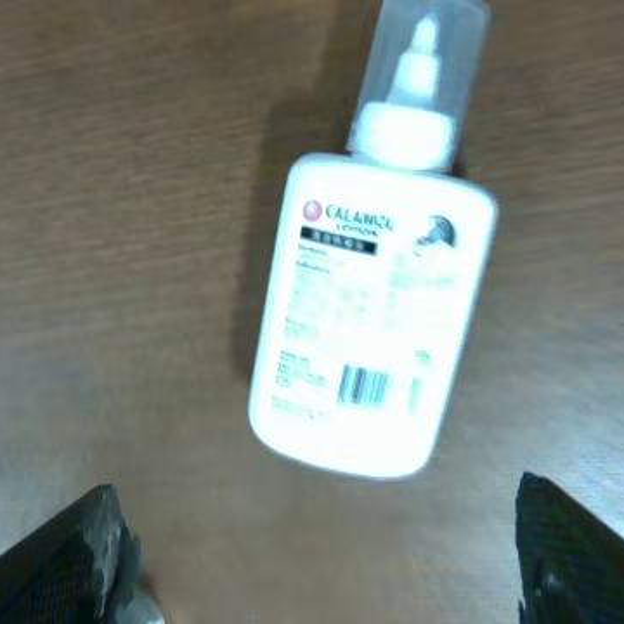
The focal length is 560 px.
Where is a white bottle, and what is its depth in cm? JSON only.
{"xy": [383, 224], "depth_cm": 15.9}
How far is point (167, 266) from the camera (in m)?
0.20
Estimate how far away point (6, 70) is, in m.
0.20
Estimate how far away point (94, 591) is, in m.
0.08
